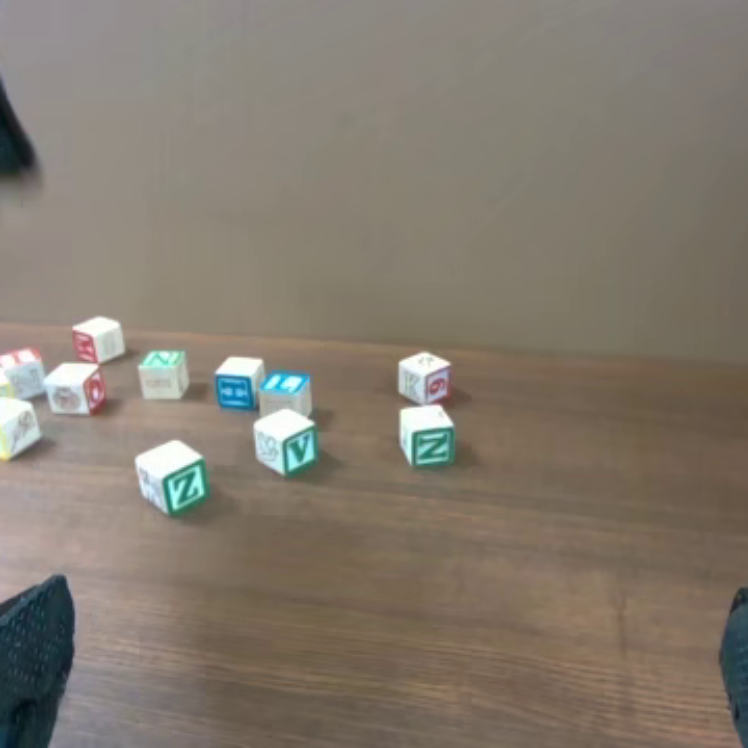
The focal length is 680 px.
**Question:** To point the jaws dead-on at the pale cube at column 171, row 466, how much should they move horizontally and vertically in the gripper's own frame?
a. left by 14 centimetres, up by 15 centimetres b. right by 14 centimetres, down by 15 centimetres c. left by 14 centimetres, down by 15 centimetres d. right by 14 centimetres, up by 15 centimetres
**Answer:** c

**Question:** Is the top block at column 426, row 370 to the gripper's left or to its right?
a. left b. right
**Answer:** b

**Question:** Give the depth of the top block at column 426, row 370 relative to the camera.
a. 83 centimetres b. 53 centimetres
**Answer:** b

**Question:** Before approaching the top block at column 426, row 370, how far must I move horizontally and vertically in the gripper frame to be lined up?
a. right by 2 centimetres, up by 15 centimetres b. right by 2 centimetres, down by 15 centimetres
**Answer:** b

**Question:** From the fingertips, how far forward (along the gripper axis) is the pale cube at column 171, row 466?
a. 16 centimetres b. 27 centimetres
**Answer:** b

